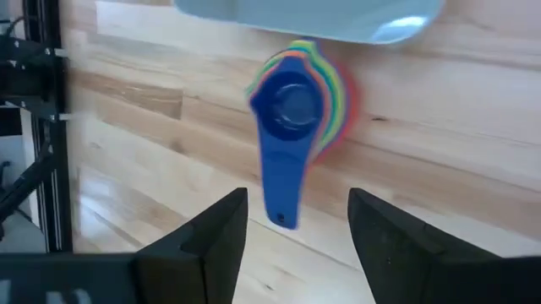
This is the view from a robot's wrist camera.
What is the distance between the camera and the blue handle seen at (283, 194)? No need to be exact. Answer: roughly 213 millimetres
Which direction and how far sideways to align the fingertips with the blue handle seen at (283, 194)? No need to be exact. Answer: left by 4 millimetres
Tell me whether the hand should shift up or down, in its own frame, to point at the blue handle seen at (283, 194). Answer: down
